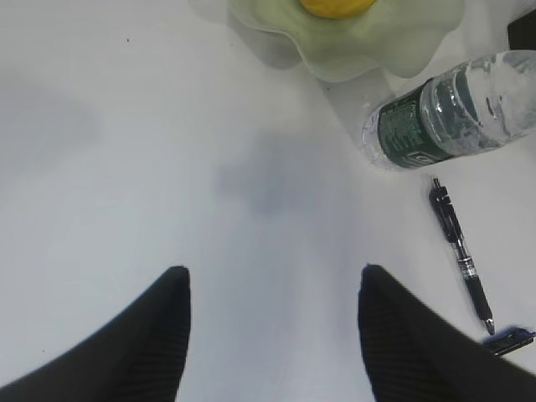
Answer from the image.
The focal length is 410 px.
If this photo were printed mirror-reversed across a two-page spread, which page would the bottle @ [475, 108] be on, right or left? left
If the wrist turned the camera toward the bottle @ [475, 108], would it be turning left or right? right
